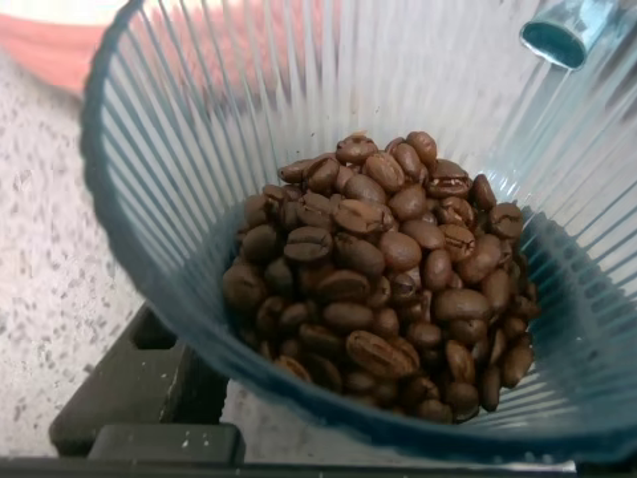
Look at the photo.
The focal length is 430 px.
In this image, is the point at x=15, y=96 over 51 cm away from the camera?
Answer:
Nope
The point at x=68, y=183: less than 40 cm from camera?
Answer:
Yep
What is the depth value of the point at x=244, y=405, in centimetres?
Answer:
Estimated at 13.9 cm.
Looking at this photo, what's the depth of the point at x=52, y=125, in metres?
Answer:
Depth: 0.198 m.
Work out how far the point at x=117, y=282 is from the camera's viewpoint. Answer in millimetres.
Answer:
161 mm from the camera.
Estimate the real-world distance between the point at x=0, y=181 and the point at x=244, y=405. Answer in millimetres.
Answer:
My estimate is 140 mm.
